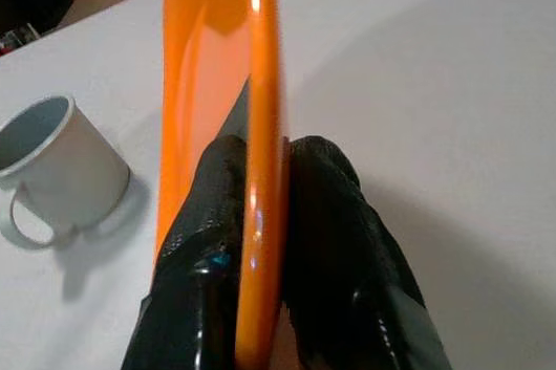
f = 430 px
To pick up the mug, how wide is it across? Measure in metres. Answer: 0.085
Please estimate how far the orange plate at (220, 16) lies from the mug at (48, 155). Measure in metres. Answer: 0.174
